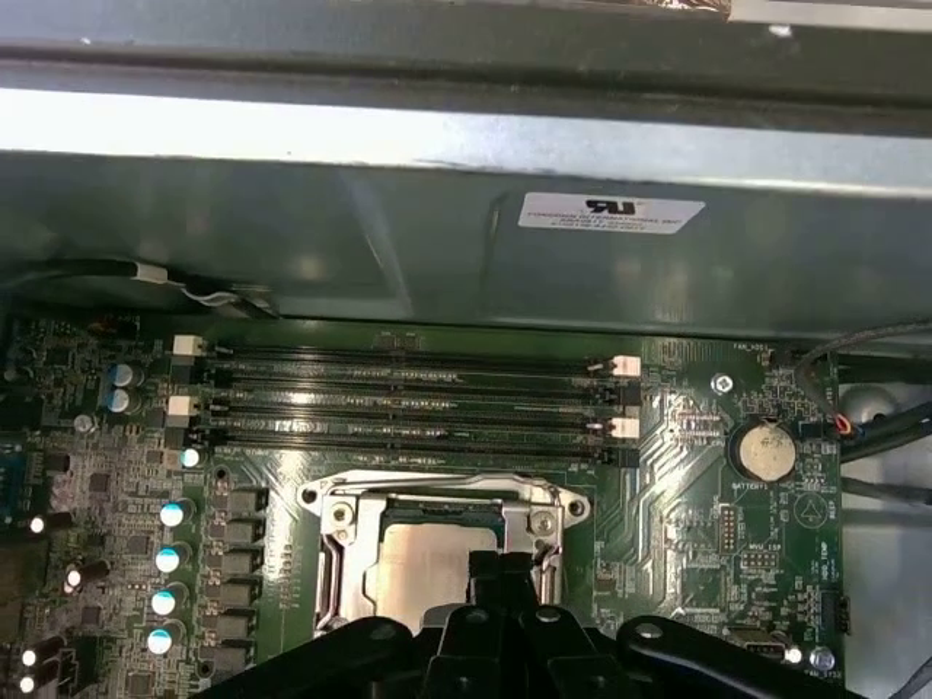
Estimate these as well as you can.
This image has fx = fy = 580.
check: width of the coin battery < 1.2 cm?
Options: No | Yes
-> No
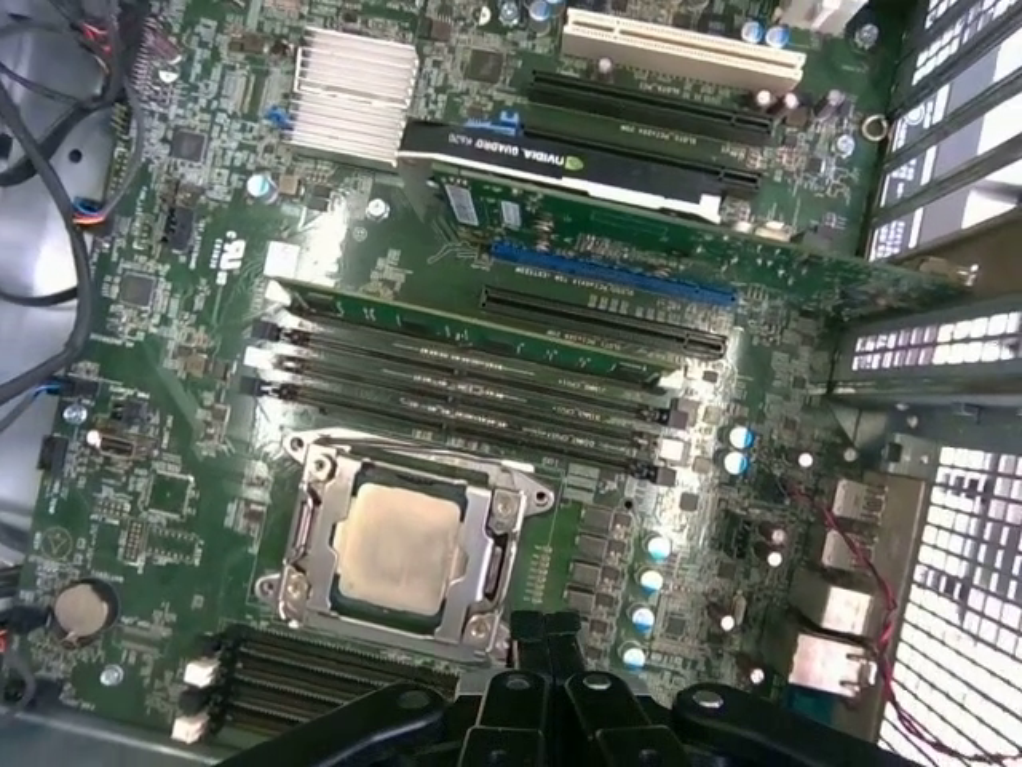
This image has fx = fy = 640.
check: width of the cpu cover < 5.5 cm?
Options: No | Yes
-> No
